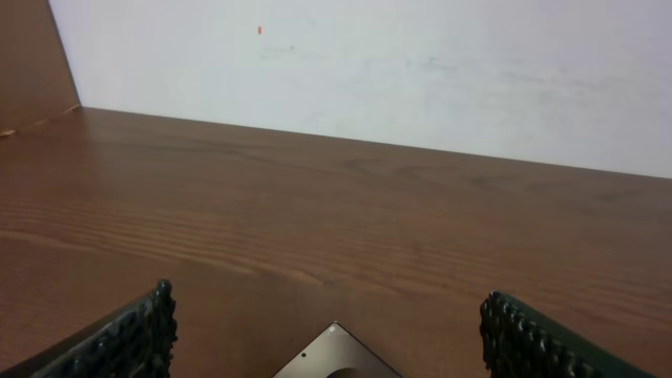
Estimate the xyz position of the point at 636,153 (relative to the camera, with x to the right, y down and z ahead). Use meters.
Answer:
(0.520, -0.062, 0.588)

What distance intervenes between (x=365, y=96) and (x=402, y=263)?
0.322 metres

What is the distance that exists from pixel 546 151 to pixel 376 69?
0.337m

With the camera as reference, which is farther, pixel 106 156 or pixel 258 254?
pixel 106 156

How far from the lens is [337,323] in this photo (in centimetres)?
27.3

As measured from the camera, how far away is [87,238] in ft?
1.126

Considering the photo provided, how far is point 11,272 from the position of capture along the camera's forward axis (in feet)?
0.982

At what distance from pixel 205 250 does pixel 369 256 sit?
0.550ft

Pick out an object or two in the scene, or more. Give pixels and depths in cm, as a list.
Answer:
- phone [335, 347]: 25.6 cm
- white wall [421, 72]: 54.9 cm

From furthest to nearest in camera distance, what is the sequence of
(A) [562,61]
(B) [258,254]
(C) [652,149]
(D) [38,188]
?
1. (C) [652,149]
2. (A) [562,61]
3. (D) [38,188]
4. (B) [258,254]

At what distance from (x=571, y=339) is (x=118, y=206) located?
0.445m

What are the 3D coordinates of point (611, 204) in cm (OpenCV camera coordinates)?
(40.6, 2.2, 50.2)

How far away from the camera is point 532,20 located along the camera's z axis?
0.498 metres

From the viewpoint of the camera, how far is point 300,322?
283mm

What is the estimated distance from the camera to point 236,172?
1.575ft

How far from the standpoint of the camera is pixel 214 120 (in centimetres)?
62.3

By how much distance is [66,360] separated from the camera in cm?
6.1

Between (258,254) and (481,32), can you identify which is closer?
(258,254)
